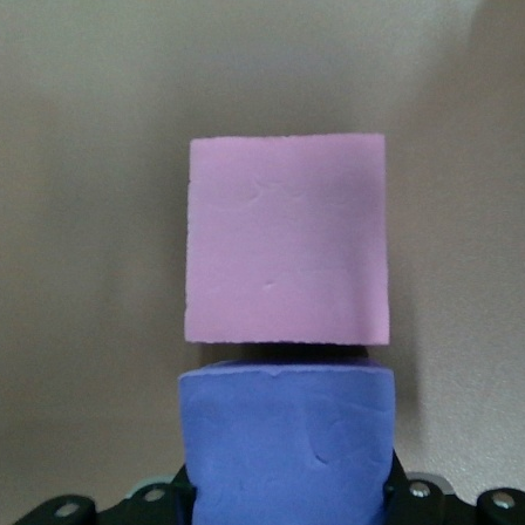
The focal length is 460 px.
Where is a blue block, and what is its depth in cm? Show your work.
Position in the image: (290, 441)
Opposite edges: (186, 461), (390, 461)
Size in pixels = 390 - 186 = 204 px
Actual size ~ 5.2 cm
Depth = focal length * actual size / size in pixels = 460 * 5.2 / 204 = 11.7 cm
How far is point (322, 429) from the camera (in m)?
0.11
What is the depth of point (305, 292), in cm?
12.4
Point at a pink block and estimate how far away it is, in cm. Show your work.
Position in the image: (286, 244)
Opposite edges: (287, 137), (287, 340)
Size in pixels = 340 - 137 = 203 px
Actual size ~ 5.8 cm
Depth = focal length * actual size / size in pixels = 460 * 5.8 / 203 = 13.1 cm
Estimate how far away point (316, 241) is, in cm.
12.6
